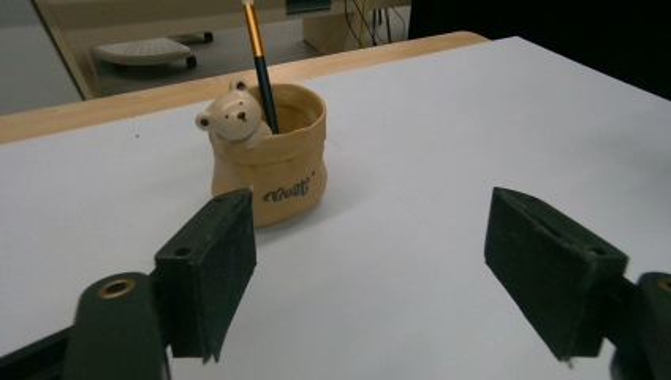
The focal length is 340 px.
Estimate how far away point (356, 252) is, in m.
0.240
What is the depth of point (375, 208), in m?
0.272
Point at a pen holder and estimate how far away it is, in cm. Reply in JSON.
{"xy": [269, 162], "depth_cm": 21.1}
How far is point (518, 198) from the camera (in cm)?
9.2
